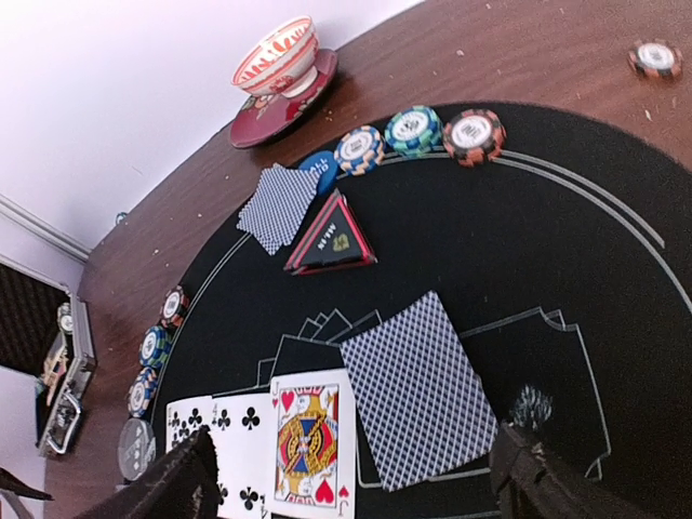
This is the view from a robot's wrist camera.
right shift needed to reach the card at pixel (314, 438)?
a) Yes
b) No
b
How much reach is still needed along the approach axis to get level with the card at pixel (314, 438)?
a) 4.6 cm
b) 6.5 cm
b
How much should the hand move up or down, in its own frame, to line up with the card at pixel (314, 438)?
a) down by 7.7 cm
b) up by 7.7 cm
a
